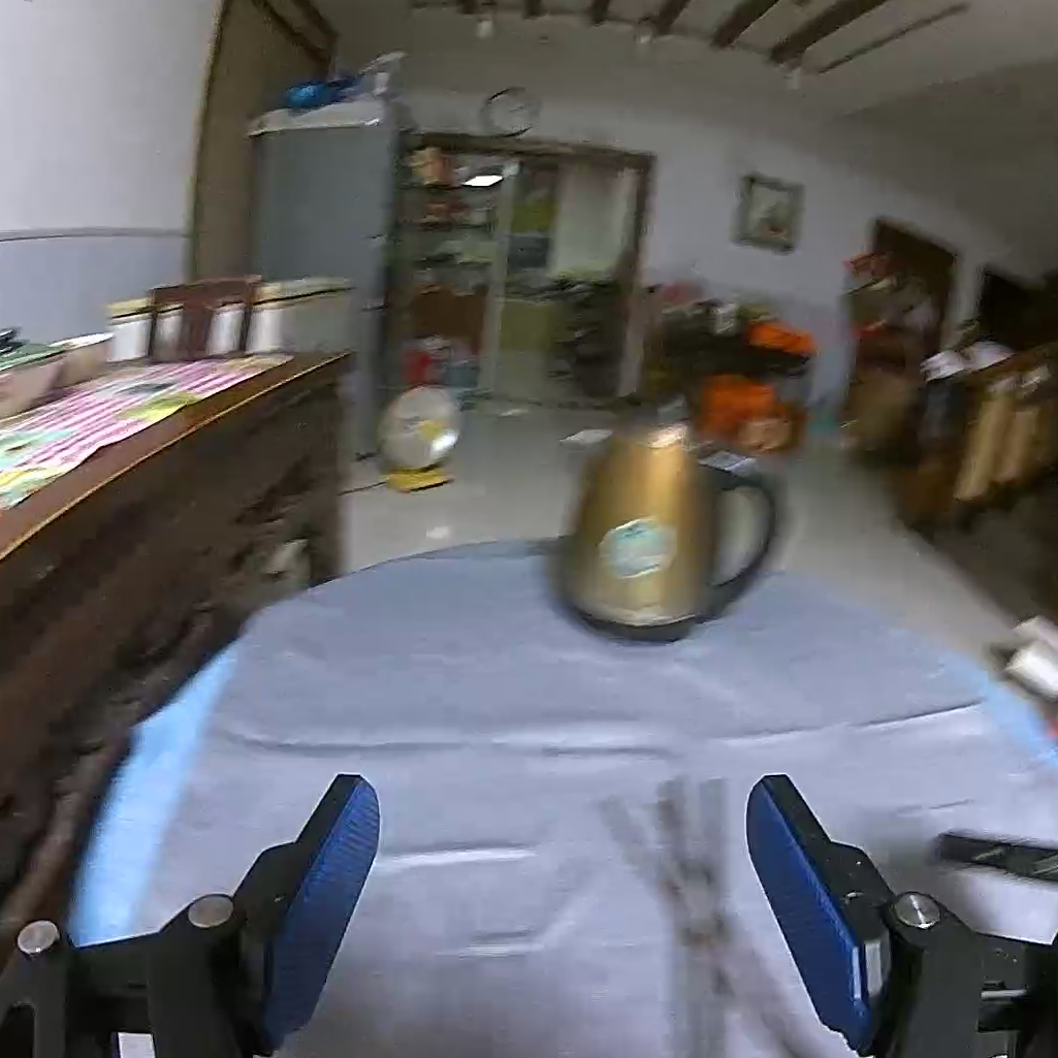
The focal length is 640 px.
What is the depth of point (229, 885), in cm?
32.4
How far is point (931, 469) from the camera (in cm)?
294.8
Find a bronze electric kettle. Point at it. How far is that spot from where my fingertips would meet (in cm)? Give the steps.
Where the fingertips would meet: at (556, 785), depth ≈ 13.1 cm
Bronze electric kettle: at (641, 547), depth ≈ 58.0 cm
Ahead = object depth − fingertip depth = 58.0 − 13.1 = 44.9 cm
Right of the fingertips ≈ 7.8 cm
Down from the fingertips ≈ -10.2 cm
Total distance = √(ahead² + right² + down²) = √(44.9² + 7.8² + (-10.2)²) = 46.7 cm
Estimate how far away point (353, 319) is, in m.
2.366
